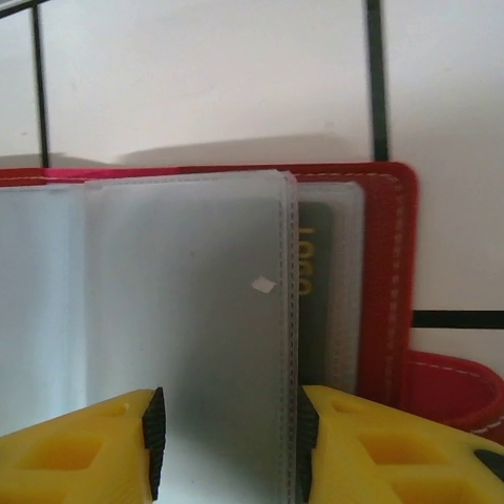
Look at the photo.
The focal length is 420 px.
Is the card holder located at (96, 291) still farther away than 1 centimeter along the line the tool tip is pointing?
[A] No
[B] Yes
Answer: [B]
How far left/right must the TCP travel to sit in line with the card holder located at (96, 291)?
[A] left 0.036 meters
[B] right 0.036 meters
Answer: [A]
